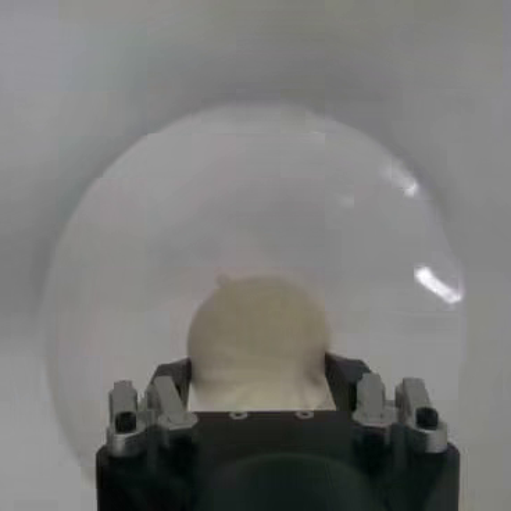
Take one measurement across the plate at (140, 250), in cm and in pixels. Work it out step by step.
Real size ≈ 31.1 cm
Opposite edges: (44, 301), (457, 264)
Apparent size = sqrt((457 - 44)^2 + (301 - 264)^2) = 415 px
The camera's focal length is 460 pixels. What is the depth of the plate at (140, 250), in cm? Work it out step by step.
Depth = focal length * real size / apparent size = 460 * 31.1 / 415 = 34.5 cm
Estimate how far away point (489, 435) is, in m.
0.396
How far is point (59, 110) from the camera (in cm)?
30.9
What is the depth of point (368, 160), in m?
0.344
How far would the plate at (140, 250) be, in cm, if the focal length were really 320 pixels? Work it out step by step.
Depth = focal length * real size / apparent size = 320 * 31.1 / 415 = 24.0 cm
